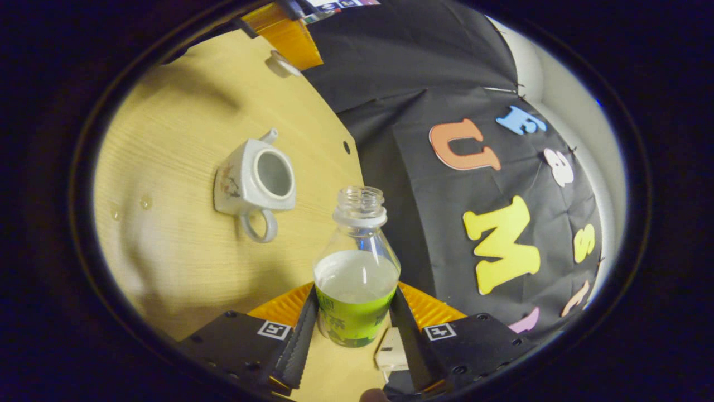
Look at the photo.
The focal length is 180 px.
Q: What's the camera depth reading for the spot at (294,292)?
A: about 109 millimetres
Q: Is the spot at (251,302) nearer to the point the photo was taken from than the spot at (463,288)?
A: yes
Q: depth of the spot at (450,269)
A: about 519 millimetres
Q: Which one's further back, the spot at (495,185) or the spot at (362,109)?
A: the spot at (362,109)
